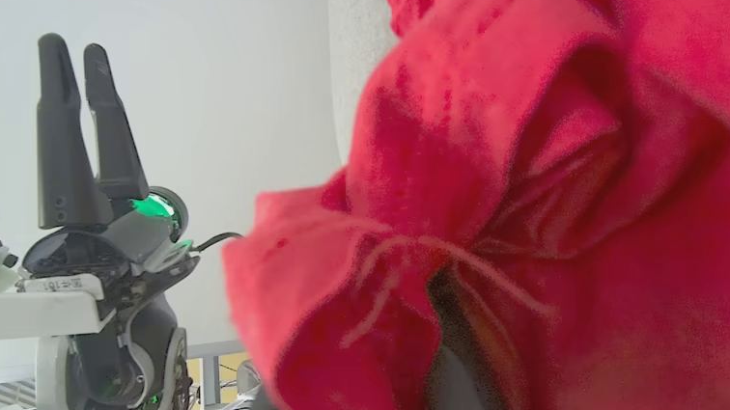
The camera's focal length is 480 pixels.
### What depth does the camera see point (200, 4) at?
66 centimetres

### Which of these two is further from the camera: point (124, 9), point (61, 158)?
point (124, 9)

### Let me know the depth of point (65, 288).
21 centimetres

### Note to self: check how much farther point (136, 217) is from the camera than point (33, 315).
4 centimetres

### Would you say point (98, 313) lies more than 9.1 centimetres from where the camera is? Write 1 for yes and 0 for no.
1

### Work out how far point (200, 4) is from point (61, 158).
52 centimetres

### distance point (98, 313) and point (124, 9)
57 centimetres

